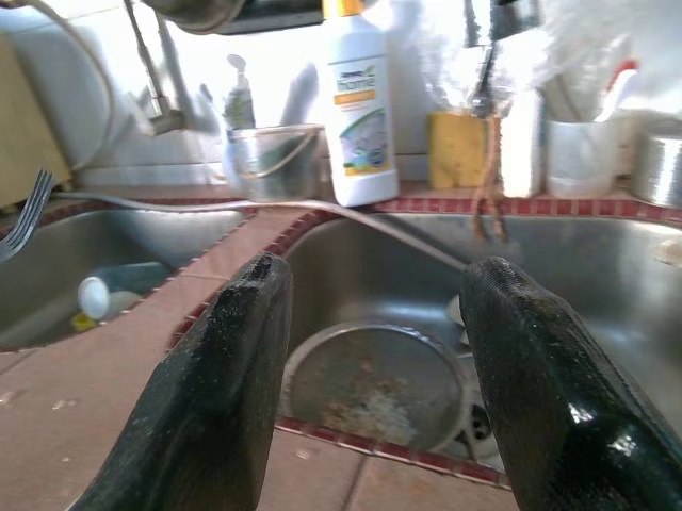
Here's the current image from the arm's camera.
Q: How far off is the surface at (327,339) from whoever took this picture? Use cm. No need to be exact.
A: 45 cm
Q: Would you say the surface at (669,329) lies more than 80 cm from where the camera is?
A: no
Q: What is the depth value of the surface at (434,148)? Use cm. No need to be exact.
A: 51 cm
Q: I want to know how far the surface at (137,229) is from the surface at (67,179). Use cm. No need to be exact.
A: 23 cm
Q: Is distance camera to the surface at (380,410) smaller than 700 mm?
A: yes
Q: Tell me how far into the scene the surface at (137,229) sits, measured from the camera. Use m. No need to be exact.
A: 0.70 m
